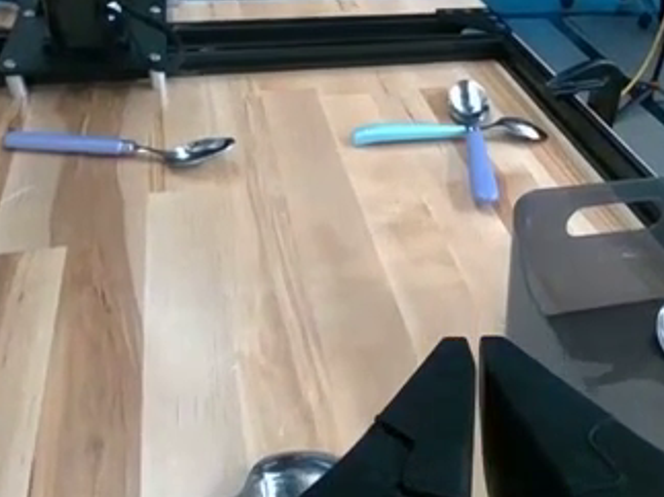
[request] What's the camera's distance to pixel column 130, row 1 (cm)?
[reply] From where the picture was taken, pixel column 130, row 1 is about 60.5 centimeters away.
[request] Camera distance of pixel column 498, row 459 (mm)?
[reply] Looking through the camera, pixel column 498, row 459 is about 84 millimeters away.
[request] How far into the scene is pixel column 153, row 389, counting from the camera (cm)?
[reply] Along the camera's viewing axis, pixel column 153, row 389 is 33.1 centimeters out.
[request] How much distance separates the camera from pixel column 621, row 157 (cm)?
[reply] Seen from the camera, pixel column 621, row 157 lies at a depth of 46.9 centimeters.
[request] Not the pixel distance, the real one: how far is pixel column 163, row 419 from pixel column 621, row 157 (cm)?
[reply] Measured in 3D, the distance from pixel column 163, row 419 to pixel column 621, row 157 is 35.7 centimeters.
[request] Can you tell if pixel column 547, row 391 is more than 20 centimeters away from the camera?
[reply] No.
